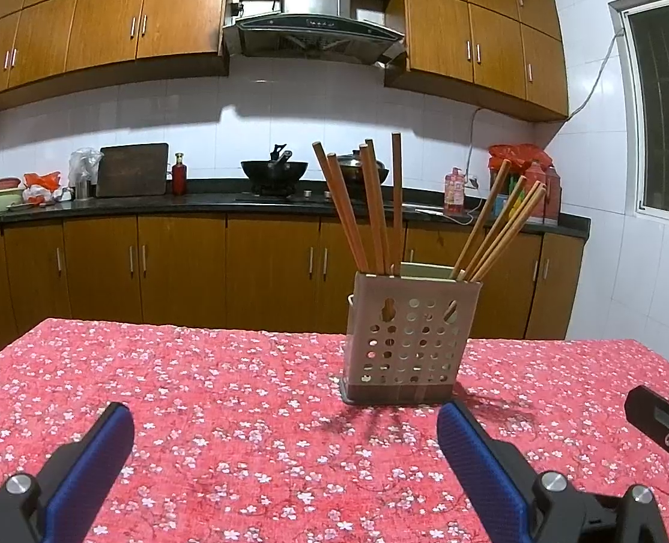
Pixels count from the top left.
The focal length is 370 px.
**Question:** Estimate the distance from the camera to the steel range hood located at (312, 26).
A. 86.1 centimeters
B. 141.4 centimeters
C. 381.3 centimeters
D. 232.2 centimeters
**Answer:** B

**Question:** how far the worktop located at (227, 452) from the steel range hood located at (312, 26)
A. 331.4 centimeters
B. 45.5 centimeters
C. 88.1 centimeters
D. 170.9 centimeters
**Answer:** D

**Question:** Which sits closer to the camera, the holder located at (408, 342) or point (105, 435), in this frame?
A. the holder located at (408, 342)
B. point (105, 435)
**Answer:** B

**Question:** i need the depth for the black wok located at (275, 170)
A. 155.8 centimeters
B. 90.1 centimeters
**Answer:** A

